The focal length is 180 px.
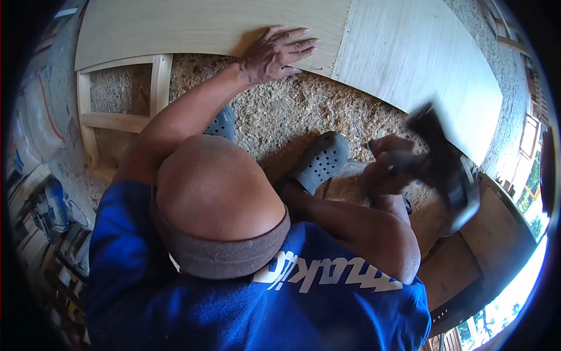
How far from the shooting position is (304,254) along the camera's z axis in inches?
8.38

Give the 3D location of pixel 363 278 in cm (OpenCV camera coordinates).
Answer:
(9.2, 11.7, 15.7)

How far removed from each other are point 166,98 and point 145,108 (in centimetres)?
12.2

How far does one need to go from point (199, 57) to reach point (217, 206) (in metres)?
0.461

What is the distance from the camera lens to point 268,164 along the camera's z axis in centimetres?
56.6

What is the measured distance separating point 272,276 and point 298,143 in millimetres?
436

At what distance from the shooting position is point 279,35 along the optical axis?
29.2 cm

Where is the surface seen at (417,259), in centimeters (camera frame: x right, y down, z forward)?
(17.9, 11.3, 16.2)

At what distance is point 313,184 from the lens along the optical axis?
19.72 inches

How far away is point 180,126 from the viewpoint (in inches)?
8.70

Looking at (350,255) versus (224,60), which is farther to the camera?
(224,60)

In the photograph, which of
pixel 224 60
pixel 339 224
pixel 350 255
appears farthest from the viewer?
pixel 224 60

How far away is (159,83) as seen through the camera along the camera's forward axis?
346mm

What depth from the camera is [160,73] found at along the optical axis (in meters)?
0.334

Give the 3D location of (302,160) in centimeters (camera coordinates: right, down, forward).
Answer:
(6.8, -3.6, 54.5)

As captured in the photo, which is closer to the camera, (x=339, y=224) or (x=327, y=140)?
(x=339, y=224)

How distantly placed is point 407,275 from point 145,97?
0.742 meters

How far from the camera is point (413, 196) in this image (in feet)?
2.162

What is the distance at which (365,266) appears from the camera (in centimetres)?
16.8

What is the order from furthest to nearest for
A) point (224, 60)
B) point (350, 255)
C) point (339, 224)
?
point (224, 60)
point (339, 224)
point (350, 255)

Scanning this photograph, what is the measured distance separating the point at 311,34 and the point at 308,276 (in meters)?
0.450

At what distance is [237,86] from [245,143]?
0.772ft
